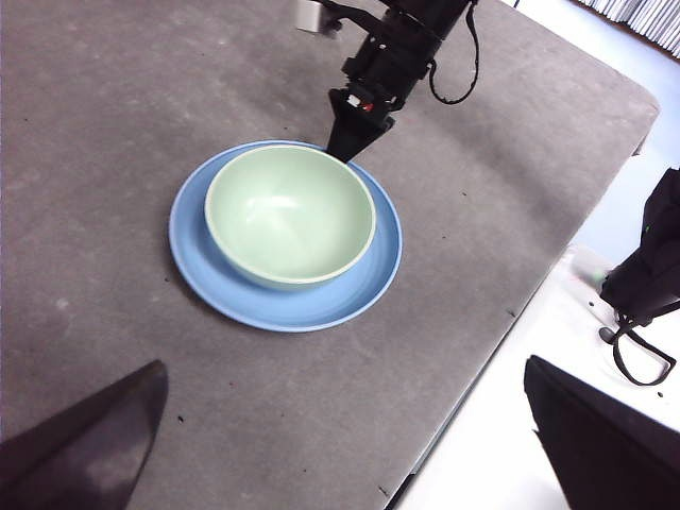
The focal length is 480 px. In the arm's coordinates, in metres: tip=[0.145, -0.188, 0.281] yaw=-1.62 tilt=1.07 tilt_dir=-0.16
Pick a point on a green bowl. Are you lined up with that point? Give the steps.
Green bowl: pixel (291, 213)
Going straight down, the gripper lands: below the image
Gap right in the image ≈ -0.013 m
Gap up in the image ≈ 0.283 m
Image right, in the arm's axes = (cos(yaw), sin(yaw)) = (cos(-1.62), sin(-1.62)) = (-0.049, -0.999)
Image up, in the arm's axes = (-sin(yaw), cos(yaw)) = (0.999, -0.049)
Move = gap right · image right + gap up · image up = -0.013 · (-0.049, -0.999) + 0.283 · (0.999, -0.049) = (0.283, -0.001) m
Goal = tip + move = (0.145, -0.188) + (0.283, -0.001) = (0.428, -0.189) m
Distance to move = √(0.283² + (-0.001)²) = 0.283 m
Lined up (within 0.02 m)? 0.283 ≥ 0.02, so no
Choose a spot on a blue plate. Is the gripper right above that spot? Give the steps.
Blue plate: pixel (322, 307)
Going straight down, the gripper lands: below the image
Gap right in the image ≈ 0.022 m
Gap up in the image ≈ 0.183 m
Image right, in the arm's axes = (cos(yaw), sin(yaw)) = (cos(-1.62), sin(-1.62)) = (-0.049, -0.999)
Image up, in the arm's axes = (-sin(yaw), cos(yaw)) = (0.999, -0.049)
Move = gap right · image right + gap up · image up = 0.022 · (-0.049, -0.999) + 0.183 · (0.999, -0.049) = (0.182, -0.031) m
Goal = tip + move = (0.145, -0.188) + (0.182, -0.031) = (0.327, -0.219) m
Distance to move = √(0.182² + (-0.031)²) = 0.185 m
Lined up (within 0.02 m)? 0.185 ≥ 0.02, so no
